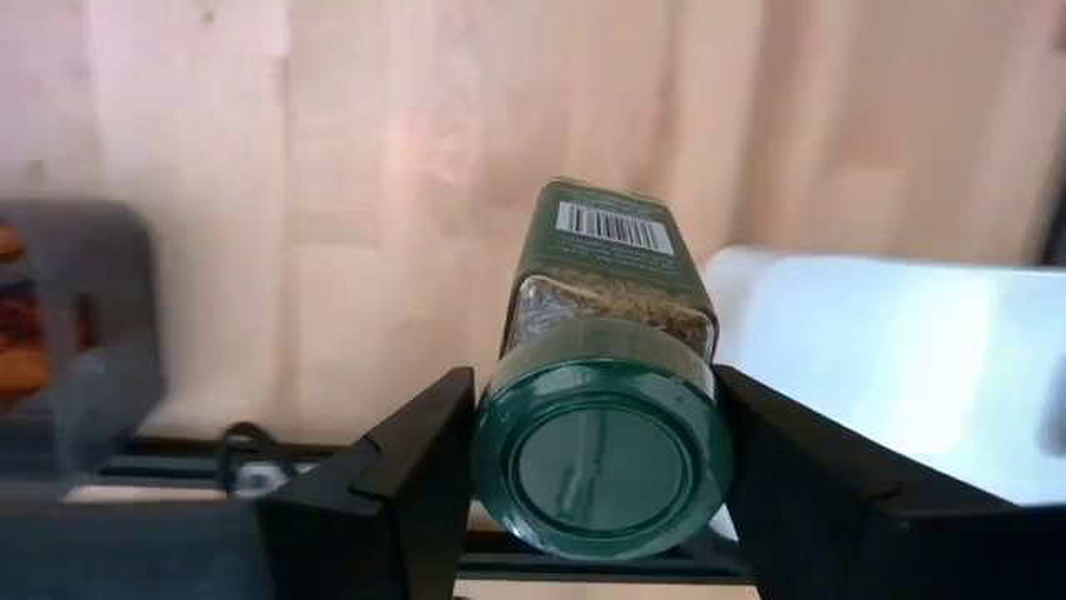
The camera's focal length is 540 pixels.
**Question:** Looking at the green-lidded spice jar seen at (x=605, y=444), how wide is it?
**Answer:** 3.6 cm

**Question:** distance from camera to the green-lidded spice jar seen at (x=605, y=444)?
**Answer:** 8.6 cm

